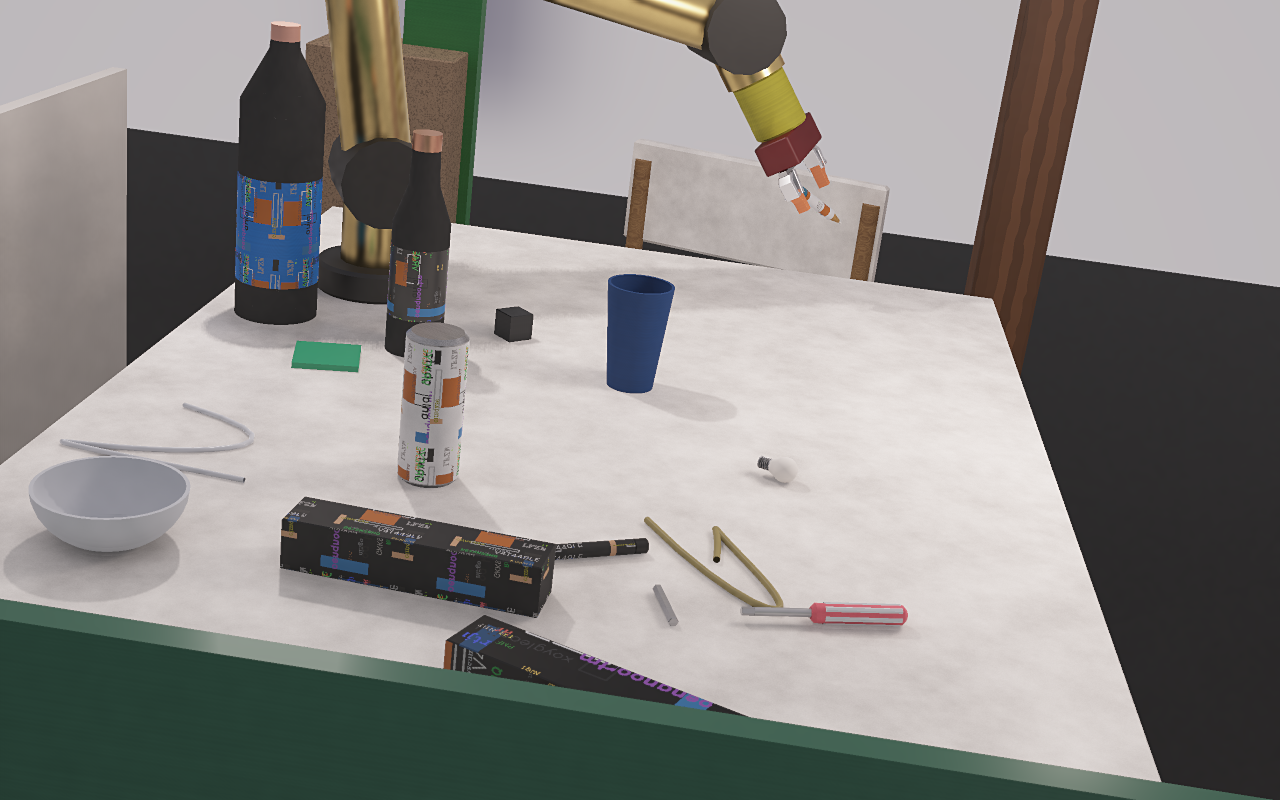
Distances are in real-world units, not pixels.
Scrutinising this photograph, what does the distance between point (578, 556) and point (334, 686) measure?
0.464 m

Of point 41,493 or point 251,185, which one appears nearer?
point 41,493

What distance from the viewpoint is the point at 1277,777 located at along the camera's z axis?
2.598 meters

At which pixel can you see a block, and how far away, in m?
(513,324), 1.735 m

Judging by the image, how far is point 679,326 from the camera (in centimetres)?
186.4

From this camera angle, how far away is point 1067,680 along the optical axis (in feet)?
3.854

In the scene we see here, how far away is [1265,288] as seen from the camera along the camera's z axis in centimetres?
566.8

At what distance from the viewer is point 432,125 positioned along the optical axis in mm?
4046

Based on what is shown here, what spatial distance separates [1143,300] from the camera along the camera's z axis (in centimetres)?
532.1

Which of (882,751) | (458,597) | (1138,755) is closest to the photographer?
(882,751)

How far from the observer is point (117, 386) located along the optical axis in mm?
1495

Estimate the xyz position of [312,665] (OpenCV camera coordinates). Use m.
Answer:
(-0.167, 0.135, 0.814)

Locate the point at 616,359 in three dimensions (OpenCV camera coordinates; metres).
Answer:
(-0.024, -0.041, 1.626)

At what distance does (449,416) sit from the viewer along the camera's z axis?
134.1 centimetres

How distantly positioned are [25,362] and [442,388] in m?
0.898

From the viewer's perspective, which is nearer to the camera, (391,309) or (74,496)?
(74,496)

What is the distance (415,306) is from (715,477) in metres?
0.388

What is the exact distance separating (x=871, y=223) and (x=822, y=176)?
0.449 metres
